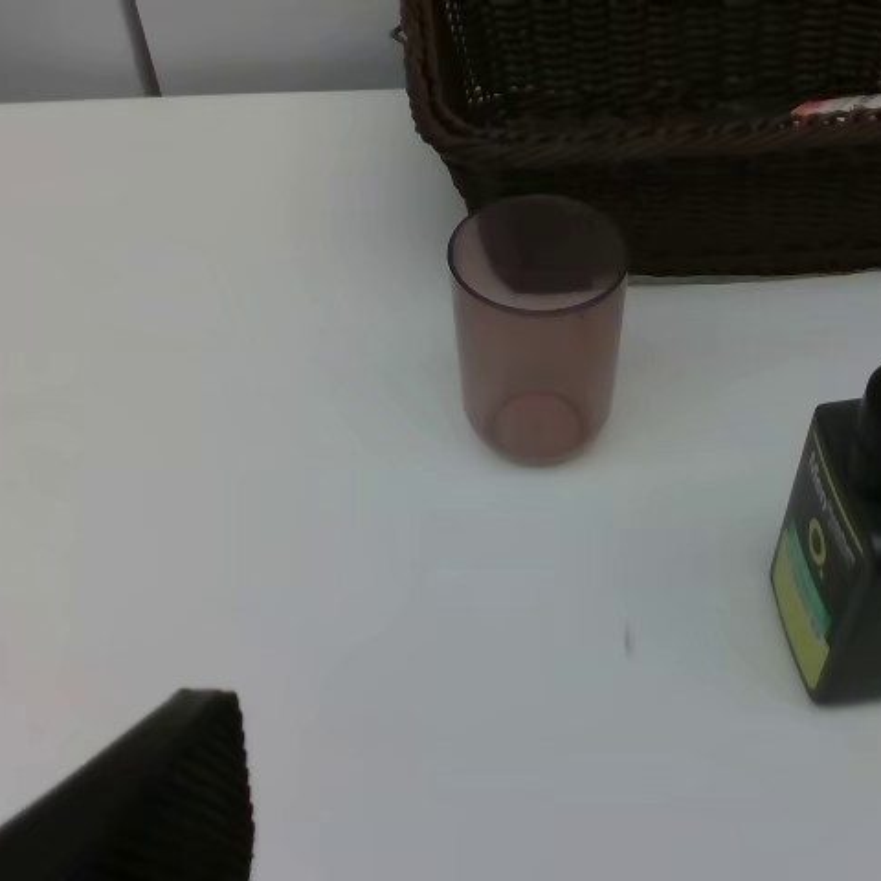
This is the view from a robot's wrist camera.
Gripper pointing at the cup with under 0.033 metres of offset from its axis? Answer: Nope
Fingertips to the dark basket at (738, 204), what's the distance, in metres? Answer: Approx. 0.410 metres
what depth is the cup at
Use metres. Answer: Approx. 0.404 metres
